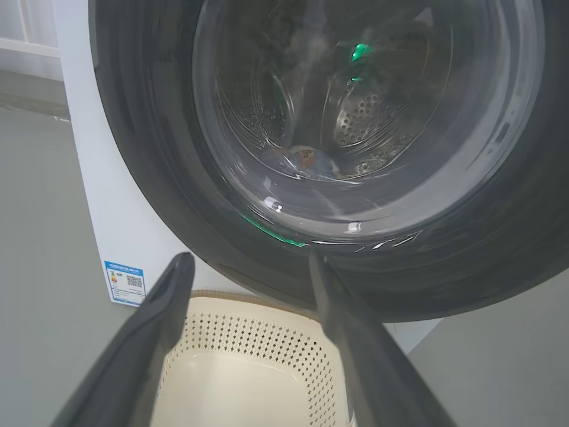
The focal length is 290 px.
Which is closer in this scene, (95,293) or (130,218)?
(130,218)

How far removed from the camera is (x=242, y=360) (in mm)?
508

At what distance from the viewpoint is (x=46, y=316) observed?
0.47m

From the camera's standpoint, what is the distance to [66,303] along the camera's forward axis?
1.639ft

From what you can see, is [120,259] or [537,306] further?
[537,306]

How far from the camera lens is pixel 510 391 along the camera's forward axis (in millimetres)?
583

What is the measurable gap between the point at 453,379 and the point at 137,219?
2.094 feet

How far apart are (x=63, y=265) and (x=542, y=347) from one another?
1078mm

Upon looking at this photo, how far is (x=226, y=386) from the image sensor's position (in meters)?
0.47

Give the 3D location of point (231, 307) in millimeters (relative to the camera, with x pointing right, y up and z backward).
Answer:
(-84, -149, -460)

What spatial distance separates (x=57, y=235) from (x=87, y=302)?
0.21 m

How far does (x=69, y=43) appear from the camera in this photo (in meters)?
0.26

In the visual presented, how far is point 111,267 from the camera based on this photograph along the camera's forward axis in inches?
17.73

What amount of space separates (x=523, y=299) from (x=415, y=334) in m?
0.52

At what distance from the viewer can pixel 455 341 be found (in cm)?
65.0

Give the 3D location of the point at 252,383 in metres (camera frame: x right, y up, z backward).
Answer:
(-0.053, -0.286, -0.490)

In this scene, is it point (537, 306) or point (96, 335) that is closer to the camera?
point (96, 335)

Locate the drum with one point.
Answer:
(368, 113)
